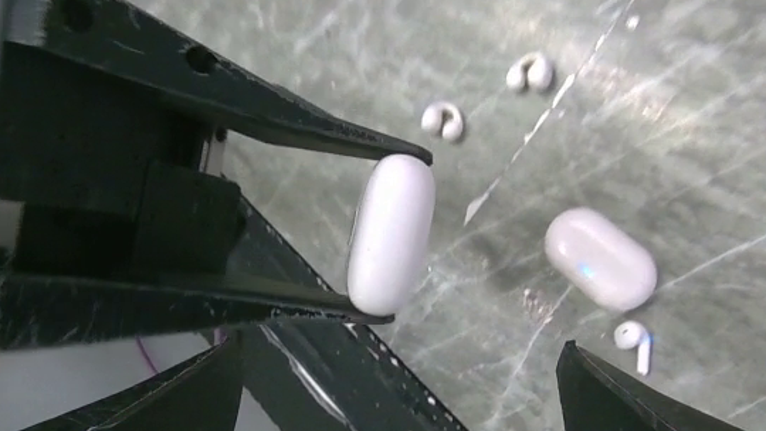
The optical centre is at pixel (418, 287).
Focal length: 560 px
Q: Please state where the earbud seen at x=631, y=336 is relative to the camera as three numbers (x, y, z) in metres, using axes x right, y down, z forward.
A: 0.119, 0.027, 0.310
